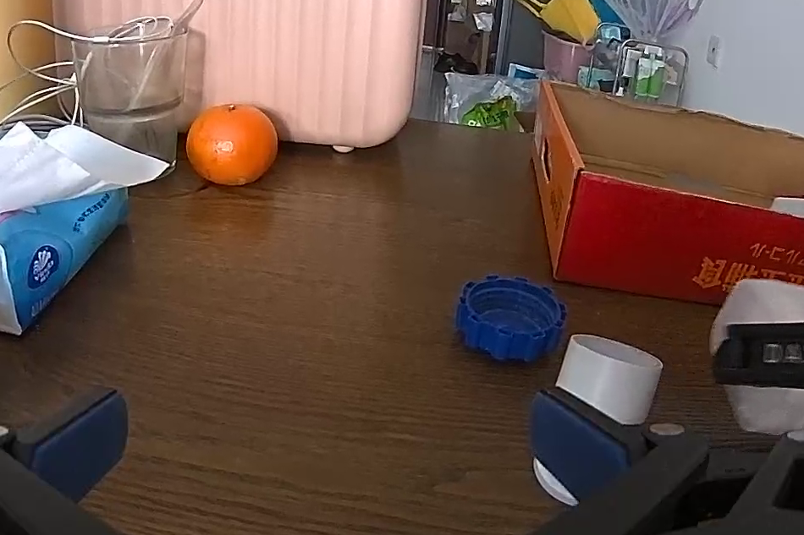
Operator: A lid slides in horizontally and hides the blue tissue pack only after hiding the dimpled orange seen at <232, 144>. From which side of the image does it enter: right or left?
Robot: right
Operator: To check whether a tray fits between them, you run a ruler from the blue tissue pack toward the dimpled orange seen at <232, 144>. Which way in the picture does it point, left or right?
Robot: right
Operator: Scanning this photo from top to bottom, which do you reach first, the blue tissue pack or the dimpled orange seen at <232, 144>?
Robot: the dimpled orange
Operator: Suppose you list the objects from nearest to farthest relative to the camera. Is the dimpled orange seen at <232, 144> listed later than the blue tissue pack?
Robot: yes
